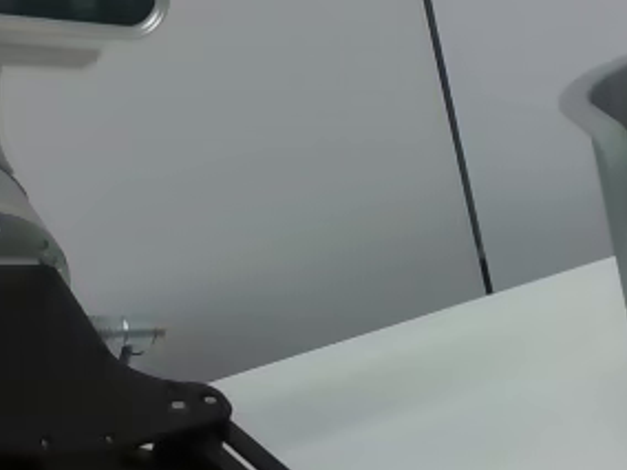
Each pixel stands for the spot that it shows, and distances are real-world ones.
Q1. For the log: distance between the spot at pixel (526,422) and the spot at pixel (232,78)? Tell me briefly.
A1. I'd say 271 millimeters.

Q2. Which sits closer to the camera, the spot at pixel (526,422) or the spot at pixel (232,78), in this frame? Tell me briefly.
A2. The spot at pixel (526,422) is closer.

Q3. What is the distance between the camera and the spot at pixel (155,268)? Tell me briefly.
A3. The spot at pixel (155,268) sits about 804 millimeters away.

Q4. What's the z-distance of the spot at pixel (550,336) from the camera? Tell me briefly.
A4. It's 719 millimeters away.

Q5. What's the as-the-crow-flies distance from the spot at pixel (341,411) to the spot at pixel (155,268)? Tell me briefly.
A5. Straight line: 168 millimeters.

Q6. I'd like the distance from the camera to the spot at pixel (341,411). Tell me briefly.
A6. Approximately 699 millimeters.

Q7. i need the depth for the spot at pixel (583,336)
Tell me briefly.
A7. The spot at pixel (583,336) sits about 710 millimeters away.

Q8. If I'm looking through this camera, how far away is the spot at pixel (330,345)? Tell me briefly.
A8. Depth: 778 millimeters.

